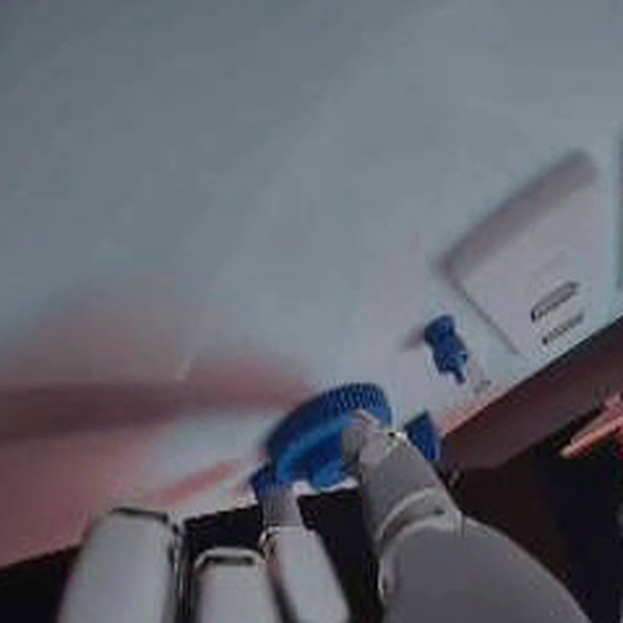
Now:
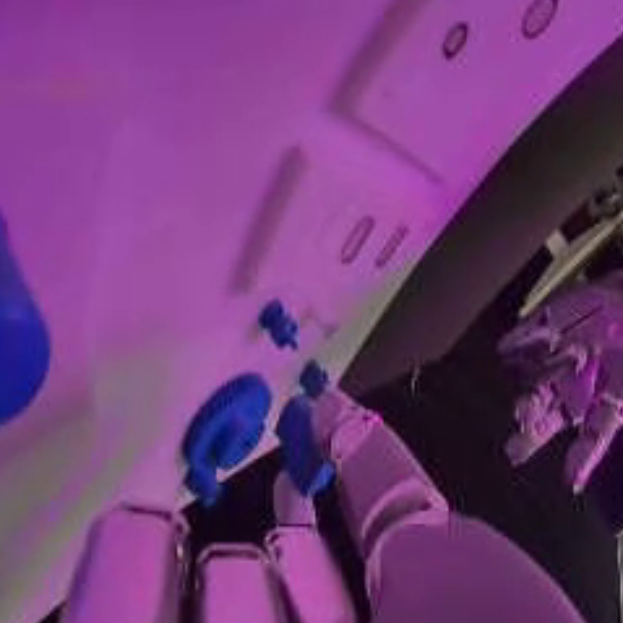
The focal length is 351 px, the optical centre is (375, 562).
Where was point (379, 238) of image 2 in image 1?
[563, 312]
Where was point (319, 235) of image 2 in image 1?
[539, 271]
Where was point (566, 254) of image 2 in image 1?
[619, 410]
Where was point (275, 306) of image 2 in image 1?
[446, 324]
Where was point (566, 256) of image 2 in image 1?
[618, 412]
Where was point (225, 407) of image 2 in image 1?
[340, 416]
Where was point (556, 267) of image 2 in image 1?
[605, 419]
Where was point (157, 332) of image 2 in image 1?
[344, 250]
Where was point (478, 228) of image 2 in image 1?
[602, 353]
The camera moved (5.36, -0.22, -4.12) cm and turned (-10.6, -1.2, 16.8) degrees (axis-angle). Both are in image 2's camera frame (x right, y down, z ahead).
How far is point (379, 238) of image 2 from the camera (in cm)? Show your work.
In image 1: (563, 312)
Lens distortion: too large to triangulate
Depth: about 15.4 cm
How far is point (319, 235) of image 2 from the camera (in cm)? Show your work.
In image 1: (539, 271)
Lens distortion: too large to triangulate
Depth: about 12.1 cm
